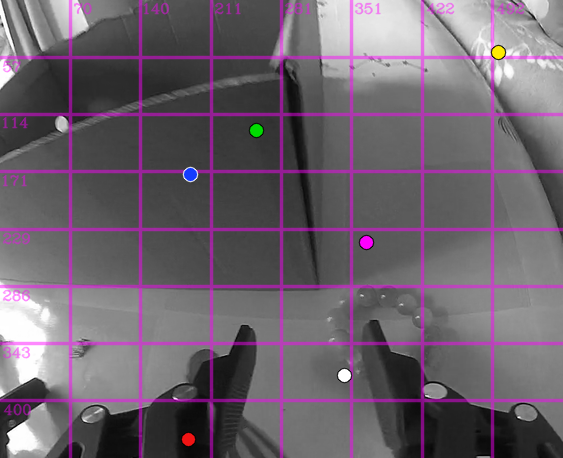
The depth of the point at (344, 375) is 123 millimeters.
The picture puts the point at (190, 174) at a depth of 84 millimeters.
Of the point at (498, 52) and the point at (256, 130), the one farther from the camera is the point at (498, 52).
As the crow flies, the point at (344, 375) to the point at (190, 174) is 101 millimeters.
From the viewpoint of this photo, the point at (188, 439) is 60 millimeters away.
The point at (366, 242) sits 158 millimeters from the camera.
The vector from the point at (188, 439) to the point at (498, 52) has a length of 388 millimeters.
